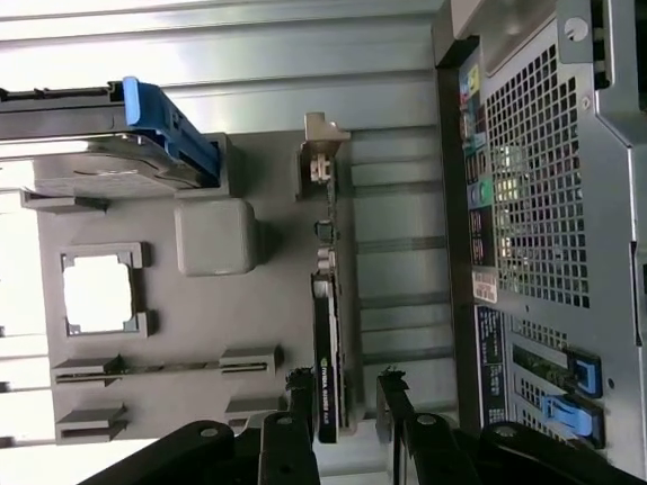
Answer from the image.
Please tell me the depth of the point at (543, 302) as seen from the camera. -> 21.0 centimeters
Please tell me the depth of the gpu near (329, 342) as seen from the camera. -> 23.3 centimeters
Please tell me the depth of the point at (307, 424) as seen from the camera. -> 10.6 centimeters
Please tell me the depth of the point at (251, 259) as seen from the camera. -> 17.1 centimeters
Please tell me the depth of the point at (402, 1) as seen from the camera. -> 31.2 centimeters
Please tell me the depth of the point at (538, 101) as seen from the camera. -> 20.4 centimeters
